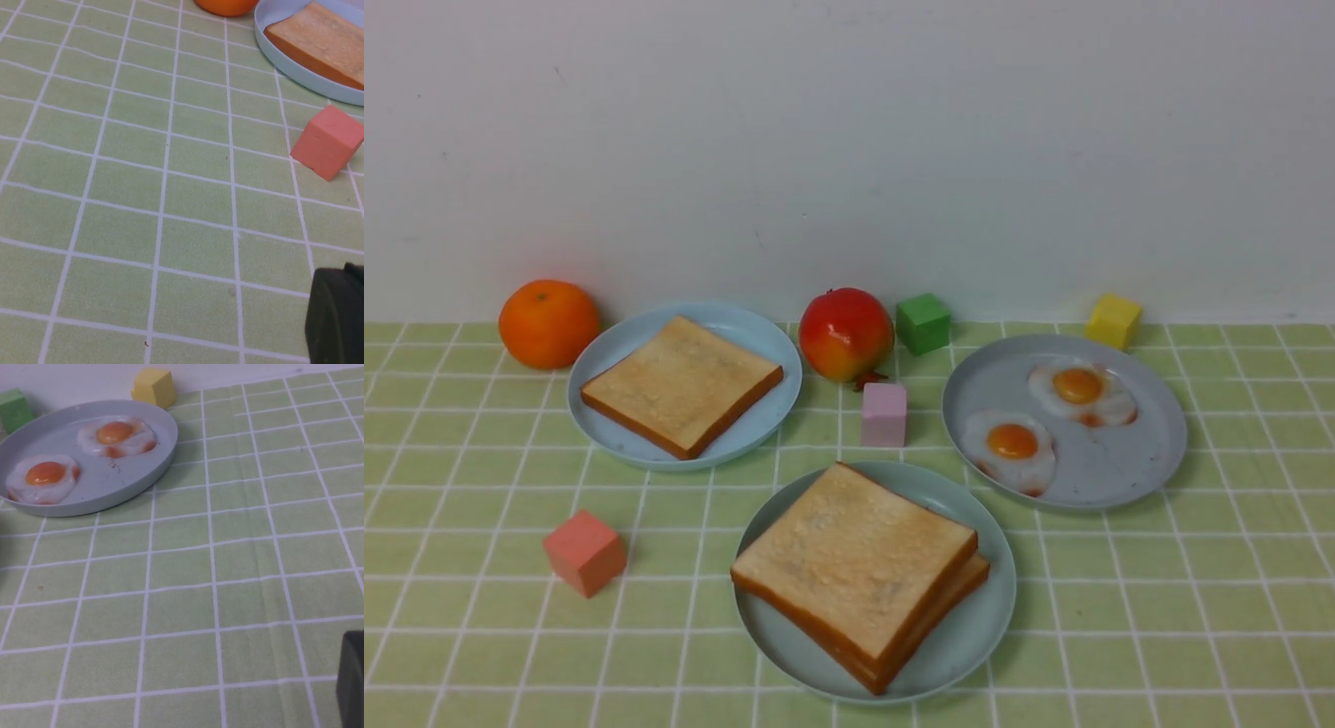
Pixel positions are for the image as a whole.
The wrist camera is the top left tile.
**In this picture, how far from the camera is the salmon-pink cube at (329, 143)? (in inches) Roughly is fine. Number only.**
13

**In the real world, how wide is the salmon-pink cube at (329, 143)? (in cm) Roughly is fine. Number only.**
4

